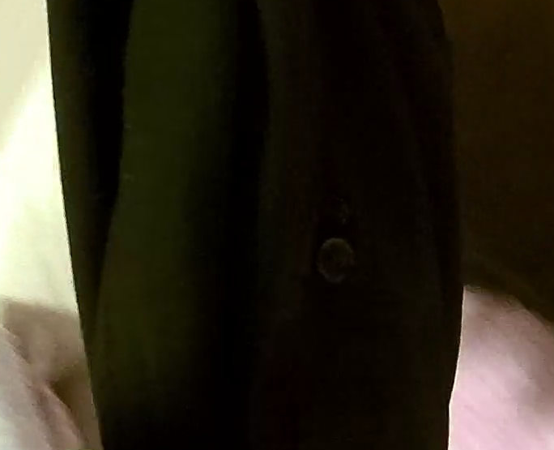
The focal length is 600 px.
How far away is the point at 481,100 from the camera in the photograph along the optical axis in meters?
0.333

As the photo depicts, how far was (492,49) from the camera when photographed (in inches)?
13.07

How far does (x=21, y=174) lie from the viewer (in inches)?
25.85

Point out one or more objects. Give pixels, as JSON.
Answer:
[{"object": "black garment", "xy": [245, 109]}, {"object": "small round button", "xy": [334, 257]}]

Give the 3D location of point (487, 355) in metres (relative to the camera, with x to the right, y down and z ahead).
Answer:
(0.178, 0.103, 0.475)

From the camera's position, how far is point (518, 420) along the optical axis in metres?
0.438

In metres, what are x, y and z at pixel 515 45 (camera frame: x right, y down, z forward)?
(0.141, -0.106, 0.325)

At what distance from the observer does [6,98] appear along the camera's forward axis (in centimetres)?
73.6

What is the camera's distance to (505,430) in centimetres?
44.2

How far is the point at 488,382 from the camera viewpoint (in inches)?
18.40

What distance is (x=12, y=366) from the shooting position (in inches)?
26.55
